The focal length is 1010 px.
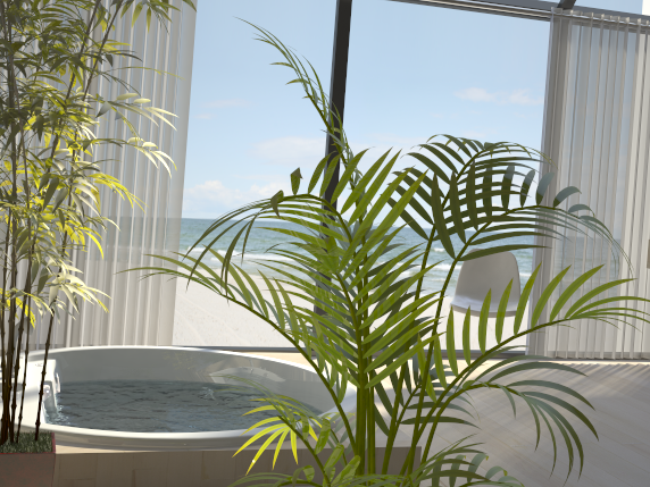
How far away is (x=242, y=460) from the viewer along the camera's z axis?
3.36 m

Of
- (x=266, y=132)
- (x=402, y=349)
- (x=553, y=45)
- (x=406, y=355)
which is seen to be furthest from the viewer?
(x=266, y=132)

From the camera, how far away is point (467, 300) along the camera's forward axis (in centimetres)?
554

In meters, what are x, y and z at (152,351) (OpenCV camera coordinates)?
(-0.80, 0.50, 4.80)

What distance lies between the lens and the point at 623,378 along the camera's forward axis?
5656mm

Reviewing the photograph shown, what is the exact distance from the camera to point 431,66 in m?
16.0

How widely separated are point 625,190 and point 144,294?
2900mm

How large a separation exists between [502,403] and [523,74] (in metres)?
12.0

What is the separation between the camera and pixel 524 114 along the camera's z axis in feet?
52.8

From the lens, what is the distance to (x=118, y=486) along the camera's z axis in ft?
10.7

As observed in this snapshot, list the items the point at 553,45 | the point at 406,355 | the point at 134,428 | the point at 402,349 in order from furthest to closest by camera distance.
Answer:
1. the point at 553,45
2. the point at 134,428
3. the point at 402,349
4. the point at 406,355

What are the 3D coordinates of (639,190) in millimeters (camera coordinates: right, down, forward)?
(1924, -326, 6069)

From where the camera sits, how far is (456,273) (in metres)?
16.3

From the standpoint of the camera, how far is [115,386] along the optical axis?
4591mm

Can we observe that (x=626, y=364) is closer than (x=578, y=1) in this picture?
Yes

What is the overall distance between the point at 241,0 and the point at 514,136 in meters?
4.87

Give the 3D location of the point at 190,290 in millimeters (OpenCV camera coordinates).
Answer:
(-2088, 714, 15863)

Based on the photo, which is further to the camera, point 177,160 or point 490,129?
point 490,129

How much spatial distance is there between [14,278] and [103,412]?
1.53 meters

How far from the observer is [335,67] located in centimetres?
557

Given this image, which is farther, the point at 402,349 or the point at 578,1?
the point at 578,1

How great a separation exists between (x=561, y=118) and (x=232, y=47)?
34.3 feet

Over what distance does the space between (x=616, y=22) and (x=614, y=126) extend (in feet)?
2.06
